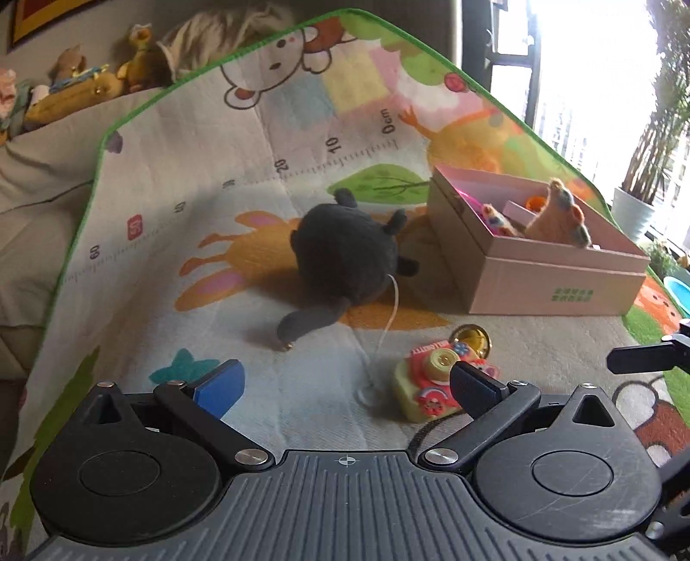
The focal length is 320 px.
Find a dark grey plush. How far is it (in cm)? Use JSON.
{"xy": [345, 255], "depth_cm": 21.3}
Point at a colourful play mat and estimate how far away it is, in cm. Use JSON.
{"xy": [216, 173], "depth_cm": 54.2}
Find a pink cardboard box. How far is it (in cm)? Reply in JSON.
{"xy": [556, 281], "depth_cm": 21.9}
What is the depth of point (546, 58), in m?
1.862
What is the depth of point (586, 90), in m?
1.651
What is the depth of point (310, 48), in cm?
47.0
